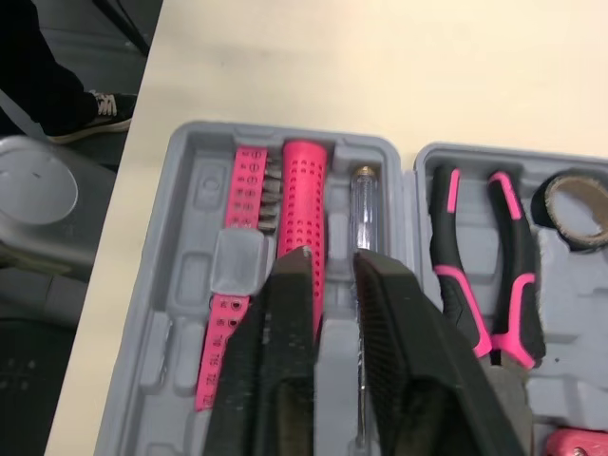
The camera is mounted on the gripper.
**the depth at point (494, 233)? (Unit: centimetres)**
19.6 centimetres

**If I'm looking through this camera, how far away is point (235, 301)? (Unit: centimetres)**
16.1 centimetres

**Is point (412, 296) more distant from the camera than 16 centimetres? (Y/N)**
N

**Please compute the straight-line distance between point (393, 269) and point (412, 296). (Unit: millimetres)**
10 millimetres

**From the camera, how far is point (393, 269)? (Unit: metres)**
0.081 metres

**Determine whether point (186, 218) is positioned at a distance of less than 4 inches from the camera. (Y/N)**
N

